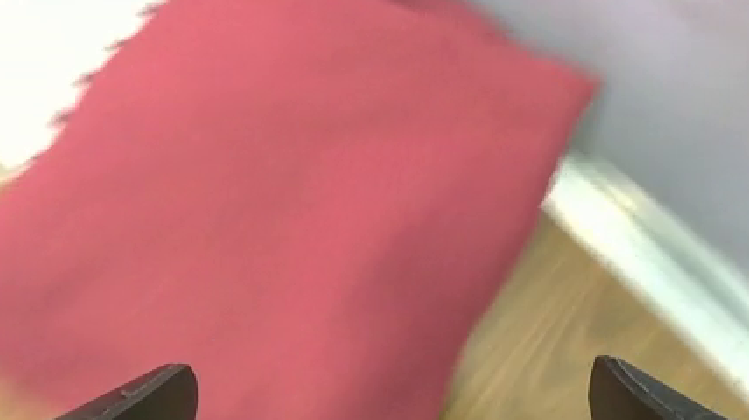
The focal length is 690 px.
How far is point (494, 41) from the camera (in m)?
0.279
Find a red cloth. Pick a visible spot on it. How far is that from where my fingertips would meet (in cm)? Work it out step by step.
Where the fingertips would meet: pixel (390, 379), depth ≈ 14.9 cm
Red cloth: pixel (284, 202), depth ≈ 26.4 cm
Forward = object depth - fingertip depth = 26.4 - 14.9 = 11.5 cm
Right of the fingertips ≈ -4.5 cm
Down from the fingertips ≈ -5.3 cm
Straight-line distance = sqrt(forward^2 + right^2 + down^2) = sqrt(11.5^2 + (-4.5)^2 + (-5.3)^2) = 13.4 cm
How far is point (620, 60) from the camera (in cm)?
23.8
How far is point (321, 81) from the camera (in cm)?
27.3
